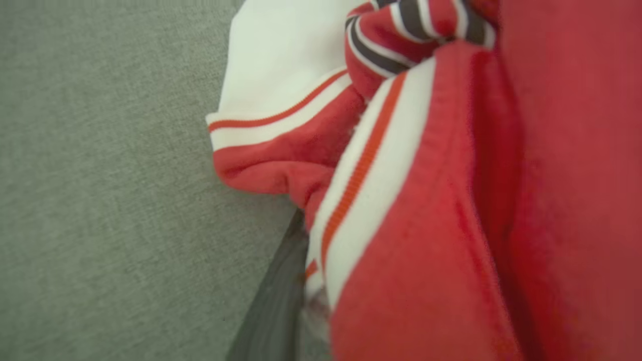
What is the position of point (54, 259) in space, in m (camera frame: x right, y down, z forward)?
(-0.087, 0.029, 0.077)

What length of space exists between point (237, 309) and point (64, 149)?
8.6 centimetres

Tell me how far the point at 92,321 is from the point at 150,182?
4.7cm

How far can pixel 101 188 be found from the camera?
0.09 metres

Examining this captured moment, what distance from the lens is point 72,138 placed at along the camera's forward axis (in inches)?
3.51

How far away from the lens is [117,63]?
0.10 metres

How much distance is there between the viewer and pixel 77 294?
7.6cm

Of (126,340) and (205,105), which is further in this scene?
(205,105)

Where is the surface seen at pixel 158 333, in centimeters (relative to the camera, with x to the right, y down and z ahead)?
(-5.1, 5.1, 7.6)

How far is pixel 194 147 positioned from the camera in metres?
0.09

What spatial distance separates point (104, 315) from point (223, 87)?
87 millimetres

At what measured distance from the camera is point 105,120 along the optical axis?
9.2 cm

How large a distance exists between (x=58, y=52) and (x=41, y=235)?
78 millimetres

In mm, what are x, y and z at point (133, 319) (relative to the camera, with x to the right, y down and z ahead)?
(-59, 47, 76)

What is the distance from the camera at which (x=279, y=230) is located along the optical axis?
0.09 m

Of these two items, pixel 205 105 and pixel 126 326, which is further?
pixel 205 105

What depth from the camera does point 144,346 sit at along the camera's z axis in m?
0.07

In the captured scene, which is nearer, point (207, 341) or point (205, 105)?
point (207, 341)

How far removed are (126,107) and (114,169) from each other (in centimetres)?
2.6

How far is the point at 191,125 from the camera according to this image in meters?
0.10
